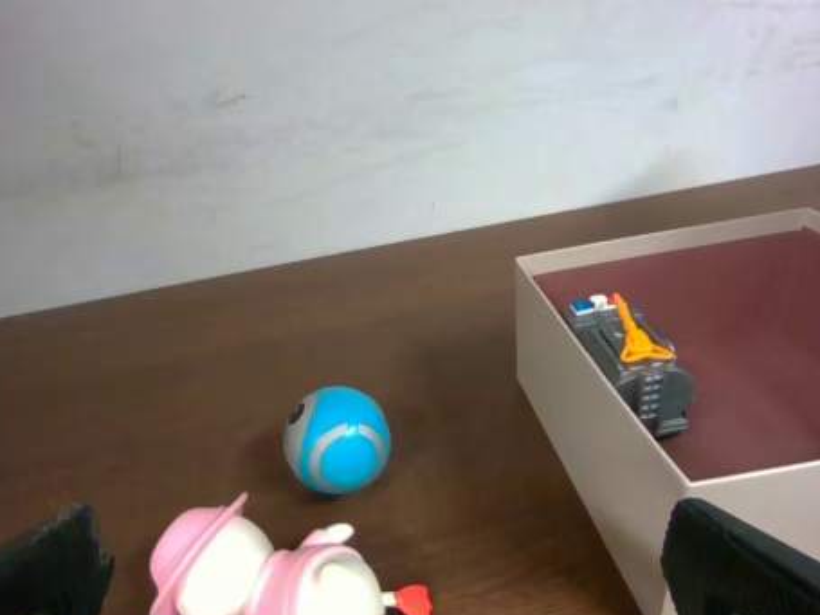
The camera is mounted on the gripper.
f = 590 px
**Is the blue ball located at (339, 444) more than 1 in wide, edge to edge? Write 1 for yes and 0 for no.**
1

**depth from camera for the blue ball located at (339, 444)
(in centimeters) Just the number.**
30.2

